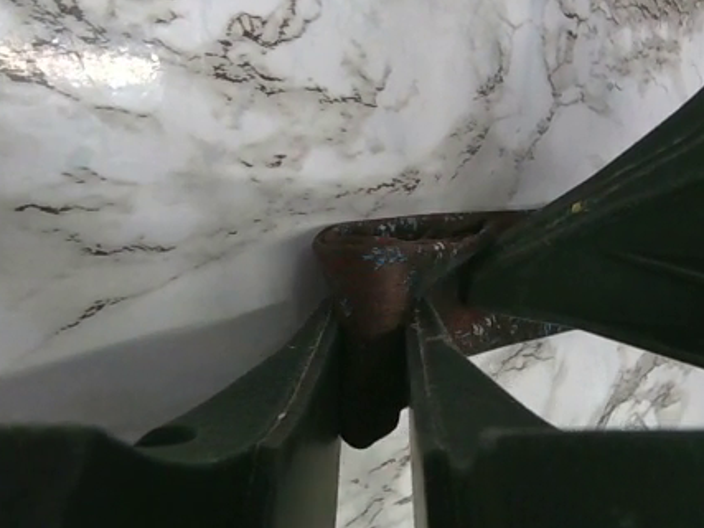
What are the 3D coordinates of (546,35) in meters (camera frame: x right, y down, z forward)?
(0.068, -0.079, 0.216)

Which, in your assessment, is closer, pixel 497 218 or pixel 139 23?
pixel 139 23

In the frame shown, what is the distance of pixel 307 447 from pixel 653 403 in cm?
29.7

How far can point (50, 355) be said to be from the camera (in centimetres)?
12.0

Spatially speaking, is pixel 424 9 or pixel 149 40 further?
pixel 424 9

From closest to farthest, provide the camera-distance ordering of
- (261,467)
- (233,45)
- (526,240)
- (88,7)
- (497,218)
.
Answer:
(261,467)
(88,7)
(233,45)
(526,240)
(497,218)

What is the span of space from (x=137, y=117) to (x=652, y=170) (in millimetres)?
111

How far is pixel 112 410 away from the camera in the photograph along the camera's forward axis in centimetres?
13.0

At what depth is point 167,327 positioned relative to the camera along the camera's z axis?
135mm

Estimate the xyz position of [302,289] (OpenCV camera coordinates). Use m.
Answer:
(-0.012, 0.006, 0.158)

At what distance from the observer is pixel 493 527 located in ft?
0.101

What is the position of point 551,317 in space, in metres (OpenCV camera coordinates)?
(0.052, 0.014, 0.165)

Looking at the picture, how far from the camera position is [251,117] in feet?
0.462

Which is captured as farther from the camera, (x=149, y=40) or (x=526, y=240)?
(x=526, y=240)

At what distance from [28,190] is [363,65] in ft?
0.275

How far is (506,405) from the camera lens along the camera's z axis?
0.279ft

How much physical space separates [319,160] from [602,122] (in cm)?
14.9

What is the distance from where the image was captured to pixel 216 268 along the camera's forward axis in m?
0.141

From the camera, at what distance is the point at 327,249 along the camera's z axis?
140 millimetres

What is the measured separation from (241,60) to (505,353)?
0.138m

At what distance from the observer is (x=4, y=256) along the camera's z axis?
0.369ft

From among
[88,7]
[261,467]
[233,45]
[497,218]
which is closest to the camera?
[261,467]

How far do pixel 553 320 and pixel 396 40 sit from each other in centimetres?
8.4
